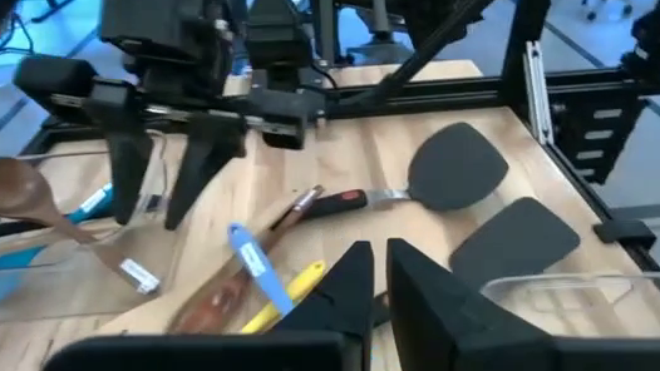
Tell me the distance between the camera and the spot at 89,241.
A. 76 cm
B. 40 cm
C. 21 cm
B
Estimate the real-world distance between the spot at 526,161 and the spot at 356,191.
A. 24 cm
B. 14 cm
C. 8 cm
A
how much deeper in the frame is the spot at 639,142 than the spot at 550,256
A. 241 cm
B. 156 cm
C. 66 cm
D. 102 cm
B
